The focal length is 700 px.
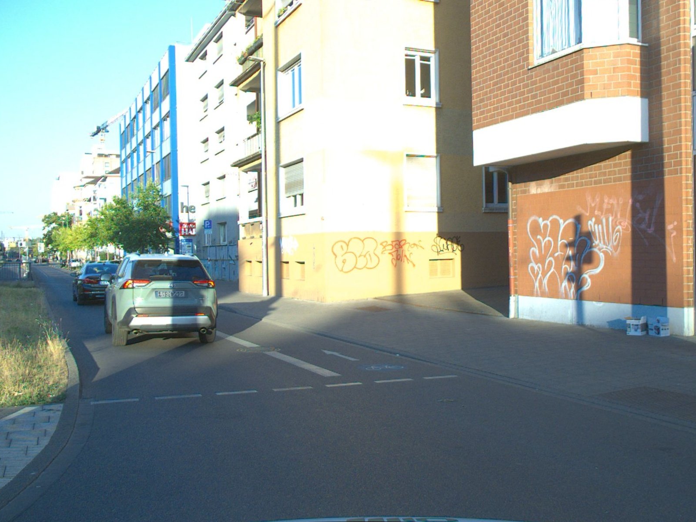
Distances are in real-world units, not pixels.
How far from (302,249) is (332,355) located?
41.6ft

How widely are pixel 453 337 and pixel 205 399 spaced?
20.5 feet

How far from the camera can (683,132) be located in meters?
11.7

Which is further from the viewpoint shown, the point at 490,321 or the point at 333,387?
the point at 490,321

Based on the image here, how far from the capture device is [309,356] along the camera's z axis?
11.1 meters

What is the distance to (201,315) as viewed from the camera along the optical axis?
486 inches

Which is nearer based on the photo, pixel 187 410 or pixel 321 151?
pixel 187 410

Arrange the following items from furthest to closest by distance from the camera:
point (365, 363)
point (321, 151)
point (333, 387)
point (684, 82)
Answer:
point (321, 151), point (684, 82), point (365, 363), point (333, 387)

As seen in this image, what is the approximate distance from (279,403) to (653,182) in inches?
321

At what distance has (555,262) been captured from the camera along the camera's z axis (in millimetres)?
14734

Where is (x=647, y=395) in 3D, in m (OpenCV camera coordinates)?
(3.28, 1.40, 7.62)

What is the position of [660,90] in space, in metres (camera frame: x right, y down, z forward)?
(5.45, -2.84, 12.13)

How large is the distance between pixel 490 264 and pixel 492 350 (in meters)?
13.5

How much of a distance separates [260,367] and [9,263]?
34.6 metres

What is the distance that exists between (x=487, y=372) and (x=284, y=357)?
328 centimetres

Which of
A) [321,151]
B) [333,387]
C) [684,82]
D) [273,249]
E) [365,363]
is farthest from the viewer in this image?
[273,249]

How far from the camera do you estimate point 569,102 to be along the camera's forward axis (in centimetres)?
1275

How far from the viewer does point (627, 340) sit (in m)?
11.3

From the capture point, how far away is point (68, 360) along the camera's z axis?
998cm

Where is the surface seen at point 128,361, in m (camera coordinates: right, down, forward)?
(-3.29, 1.45, 10.66)

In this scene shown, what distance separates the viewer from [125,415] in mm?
6979

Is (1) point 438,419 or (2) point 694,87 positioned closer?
(1) point 438,419

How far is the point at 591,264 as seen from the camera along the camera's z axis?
45.0 feet
